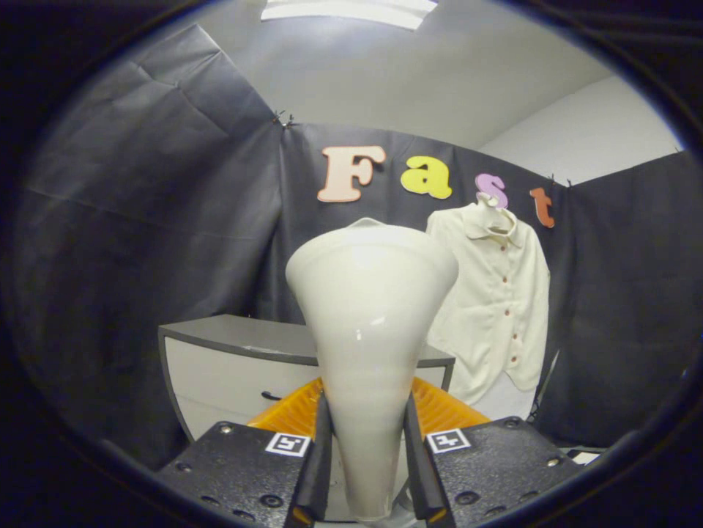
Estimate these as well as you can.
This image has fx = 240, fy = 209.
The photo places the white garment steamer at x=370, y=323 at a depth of four inches.
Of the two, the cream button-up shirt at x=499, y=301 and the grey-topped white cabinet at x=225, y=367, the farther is the cream button-up shirt.
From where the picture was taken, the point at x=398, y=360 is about four inches away.
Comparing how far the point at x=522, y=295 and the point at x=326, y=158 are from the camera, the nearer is the point at x=522, y=295.
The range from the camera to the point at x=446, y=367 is thirteen inches.
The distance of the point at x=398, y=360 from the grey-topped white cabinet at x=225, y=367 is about thirteen inches.
